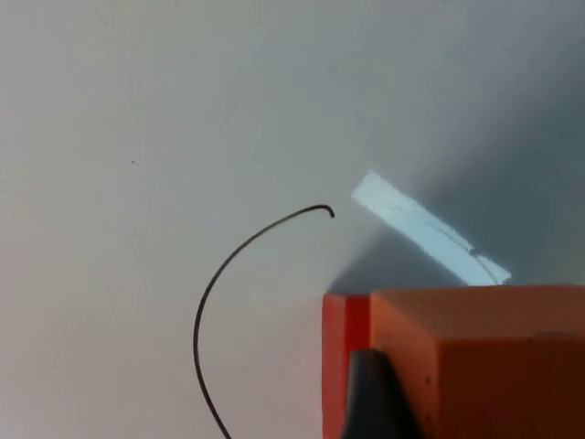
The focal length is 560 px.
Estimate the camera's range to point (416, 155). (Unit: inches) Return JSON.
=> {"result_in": 8.2}
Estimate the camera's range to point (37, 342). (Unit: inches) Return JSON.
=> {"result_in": 7.7}
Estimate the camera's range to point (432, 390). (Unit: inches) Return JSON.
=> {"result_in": 3.8}
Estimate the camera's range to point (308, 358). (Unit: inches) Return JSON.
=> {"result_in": 7.9}
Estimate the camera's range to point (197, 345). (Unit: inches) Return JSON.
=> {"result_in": 7.8}
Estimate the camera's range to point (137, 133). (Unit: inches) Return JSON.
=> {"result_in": 8.1}
